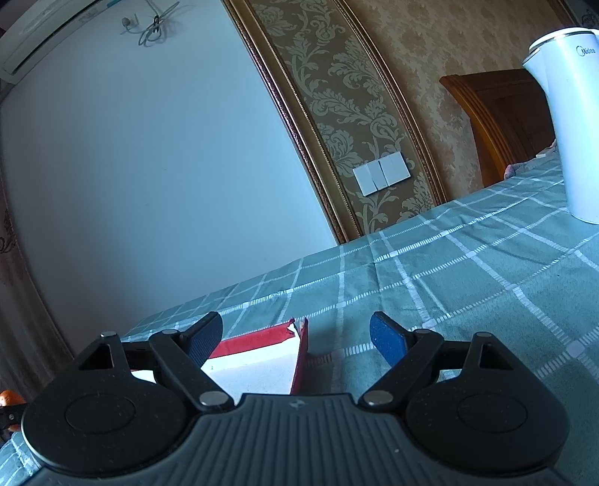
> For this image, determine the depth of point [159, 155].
82.5 centimeters
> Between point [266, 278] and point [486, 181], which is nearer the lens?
point [266, 278]
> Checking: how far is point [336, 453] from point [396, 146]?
89.7 centimeters
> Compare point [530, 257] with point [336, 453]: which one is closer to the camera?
point [336, 453]
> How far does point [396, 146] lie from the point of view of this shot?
80.2 centimeters
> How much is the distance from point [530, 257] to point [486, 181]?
83.8 centimeters
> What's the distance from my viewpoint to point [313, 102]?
76.1 centimeters
